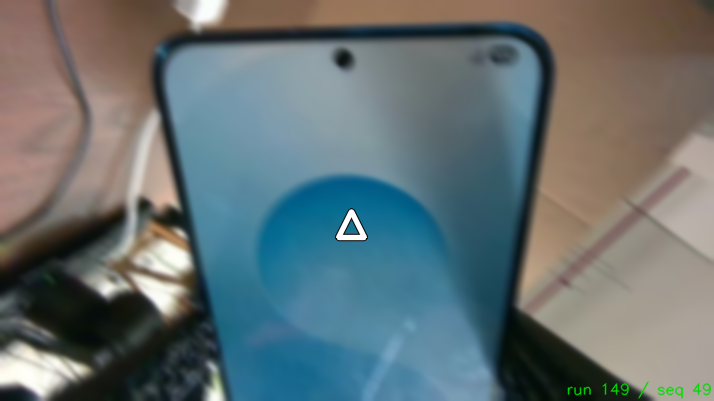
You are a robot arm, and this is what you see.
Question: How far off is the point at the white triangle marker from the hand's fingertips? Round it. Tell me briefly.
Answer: 3 cm in a straight line.

